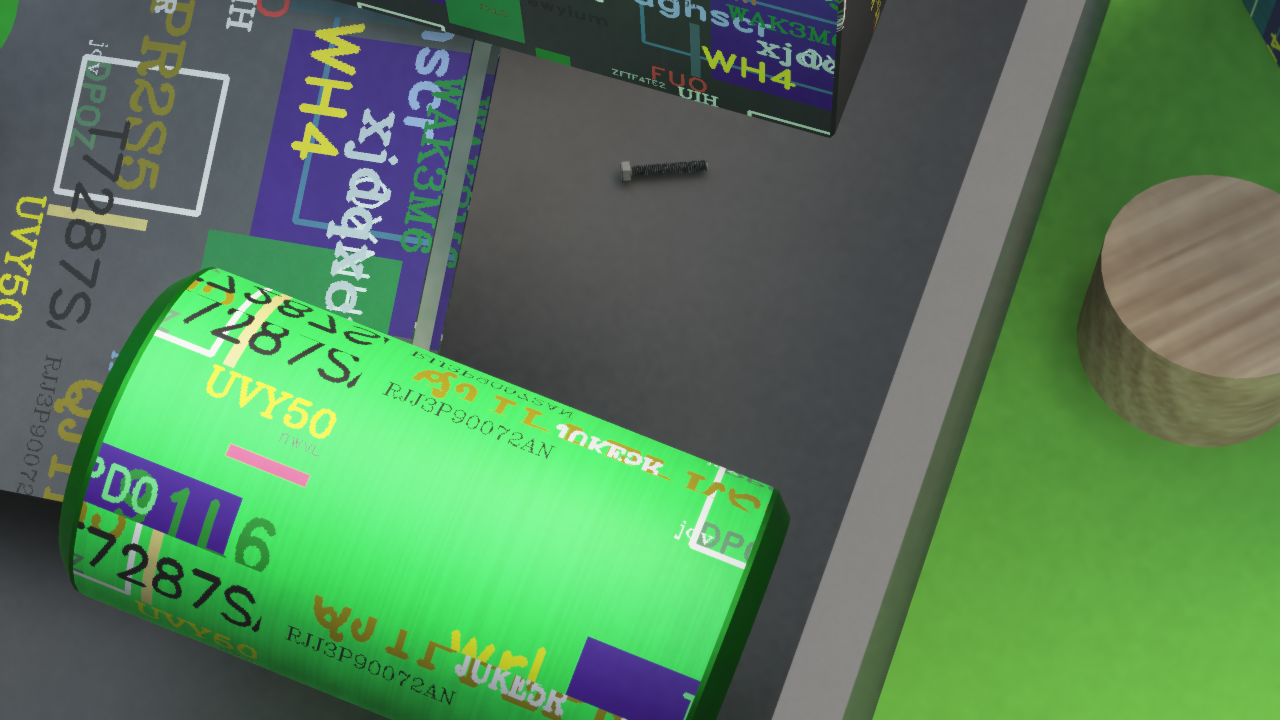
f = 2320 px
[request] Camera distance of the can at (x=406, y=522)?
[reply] 402 mm
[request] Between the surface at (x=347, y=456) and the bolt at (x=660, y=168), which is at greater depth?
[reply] the bolt at (x=660, y=168)
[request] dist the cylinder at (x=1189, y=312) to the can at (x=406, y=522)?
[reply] 208 mm
